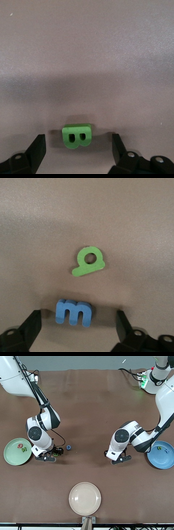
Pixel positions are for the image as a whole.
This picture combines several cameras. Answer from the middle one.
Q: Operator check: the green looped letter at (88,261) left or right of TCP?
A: It's right for the green looped letter at (88,261).
